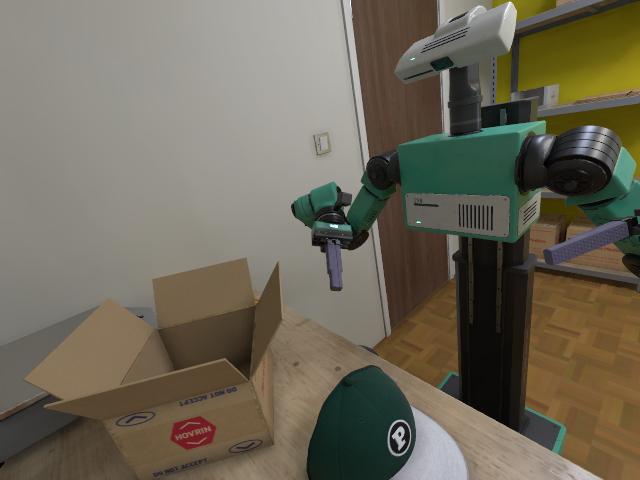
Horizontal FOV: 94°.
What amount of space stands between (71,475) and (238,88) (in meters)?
1.09

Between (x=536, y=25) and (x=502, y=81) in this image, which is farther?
(x=502, y=81)

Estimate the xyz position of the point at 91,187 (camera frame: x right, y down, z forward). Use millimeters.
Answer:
(-640, -147, 829)

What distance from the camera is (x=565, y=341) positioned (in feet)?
5.27

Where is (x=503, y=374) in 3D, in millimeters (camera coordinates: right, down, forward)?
(564, 413, 910)

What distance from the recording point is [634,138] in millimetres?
1916

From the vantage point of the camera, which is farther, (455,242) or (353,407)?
(455,242)

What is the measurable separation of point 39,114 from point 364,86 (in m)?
1.25

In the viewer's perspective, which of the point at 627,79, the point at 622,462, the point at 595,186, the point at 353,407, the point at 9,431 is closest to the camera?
the point at 353,407

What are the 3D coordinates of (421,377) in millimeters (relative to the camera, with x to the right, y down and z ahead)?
(535, 725, 1562)

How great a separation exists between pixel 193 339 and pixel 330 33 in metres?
1.33

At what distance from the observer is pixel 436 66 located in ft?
1.87

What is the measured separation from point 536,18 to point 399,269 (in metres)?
1.69

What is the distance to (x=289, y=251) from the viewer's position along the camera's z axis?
1.31m

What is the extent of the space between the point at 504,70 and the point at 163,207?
263.7 centimetres

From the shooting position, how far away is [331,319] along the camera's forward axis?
1.55m

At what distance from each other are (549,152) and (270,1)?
1096 mm

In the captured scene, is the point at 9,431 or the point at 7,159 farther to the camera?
the point at 7,159

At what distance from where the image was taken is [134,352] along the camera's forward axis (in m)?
0.51

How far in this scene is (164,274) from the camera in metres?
0.99

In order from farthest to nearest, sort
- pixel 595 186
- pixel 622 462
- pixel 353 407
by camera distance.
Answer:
pixel 622 462
pixel 595 186
pixel 353 407

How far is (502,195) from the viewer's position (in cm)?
56.2

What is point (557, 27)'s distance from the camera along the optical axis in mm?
1993
